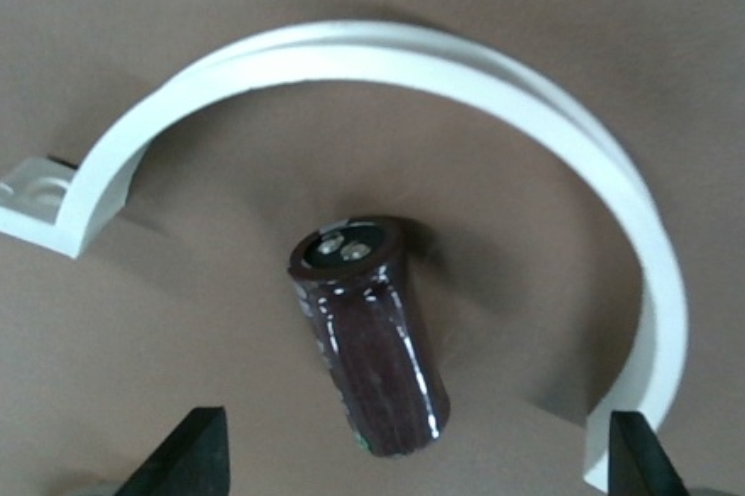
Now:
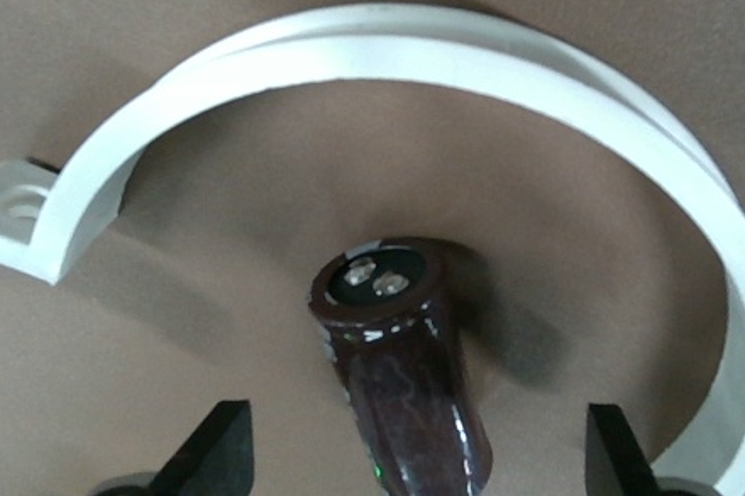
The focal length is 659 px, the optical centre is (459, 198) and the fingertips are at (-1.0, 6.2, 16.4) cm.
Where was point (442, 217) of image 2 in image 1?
[401, 197]
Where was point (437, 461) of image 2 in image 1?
[400, 403]
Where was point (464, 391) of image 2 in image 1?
[421, 342]
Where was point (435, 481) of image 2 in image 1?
[399, 422]
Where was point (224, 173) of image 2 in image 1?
[215, 164]
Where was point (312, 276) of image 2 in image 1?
[291, 248]
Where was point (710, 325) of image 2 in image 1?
[625, 287]
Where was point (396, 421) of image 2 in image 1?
[363, 368]
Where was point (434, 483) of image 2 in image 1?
[398, 424]
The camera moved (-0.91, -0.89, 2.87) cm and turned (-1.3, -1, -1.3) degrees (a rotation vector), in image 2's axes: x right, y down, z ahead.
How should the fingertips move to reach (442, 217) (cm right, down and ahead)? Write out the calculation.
In image 1: (401, 197)
Lens distortion: small
Without the rotation = (401, 197) rotated by (1.3, 1, 1.3) degrees = (413, 181)
Shift in y = 181 - 217 = -36 px
Pixels from centre = 181 - 198 = -17 px
Depth = (focal length × move down - pixels from centre × move ahead) / shift = (659 × (-0.89) - (-17) × 2.87) / (-36) = (-586.51 - (-48.79)) / (-36) = -537.72 / (-36) = 14.9 cm
Right of the camera = (x - centre x) × depth / focal length = (442 - 459) × 14.9 / 659 = -0.4 cm
Down from the camera = (y - centre y) × depth / focal length = (217 - 198) × 14.9 / 659 = 0.4 cm
Offset = (right, down, depth) - fingertips = (-0.4, 0.4, 14.9) - (-1.0, 6.2, 16.4) = (0.6, -5.8, -1.5) cm
If I closed now, would that point be between the fingertips? no
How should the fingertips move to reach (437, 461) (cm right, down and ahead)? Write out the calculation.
In image 1: (400, 403)
Lens distortion: small
Without the rotation = (400, 403) rotated by (1.3, 1, 1.3) degrees = (408, 385)
Shift in y = 385 - 461 = -76 px
Pixels from centre = 385 - 198 = 187 px
Depth = (focal length × move down - pixels from centre × move ahead) / shift = (659 × (-0.89) - 187 × 2.87) / (-76) = (-586.51 - 536.69) / (-76) = -1123.2 / (-76) = 14.8 cm
Right of the camera = (x - centre x) × depth / focal length = (437 - 459) × 14.8 / 659 = -0.5 cm
Down from the camera = (y - centre y) × depth / focal length = (461 - 198) × 14.8 / 659 = 5.9 cm
Offset = (right, down, depth) - fingertips = (-0.5, 5.9, 14.8) - (-1.0, 6.2, 16.4) = (0.5, -0.3, -1.6) cm
If I closed now, would that point be between the fingertips? yes
